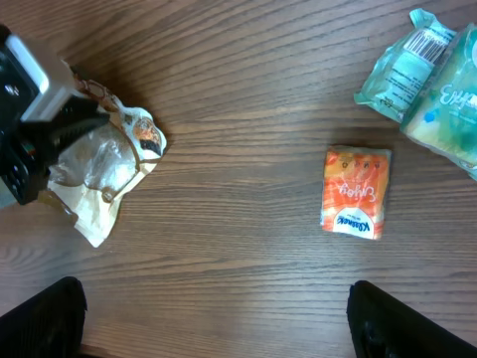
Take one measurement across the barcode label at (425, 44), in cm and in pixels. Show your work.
True size: about 1.5 cm
Opposite edges: (420, 55), (431, 35)
Apparent size = sqrt((431 - 420)^2 + (55 - 35)^2) = 23 px
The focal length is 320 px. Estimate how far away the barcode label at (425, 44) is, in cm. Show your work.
Depth = focal length * true size / apparent size = 320 * 1.5 / 23 = 20.9 cm
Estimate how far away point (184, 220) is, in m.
0.381
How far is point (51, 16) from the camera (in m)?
0.360
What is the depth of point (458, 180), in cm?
26.2
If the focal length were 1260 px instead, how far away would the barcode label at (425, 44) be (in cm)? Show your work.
Depth = focal length * true size / apparent size = 1260 * 1.5 / 23 = 82.2 cm
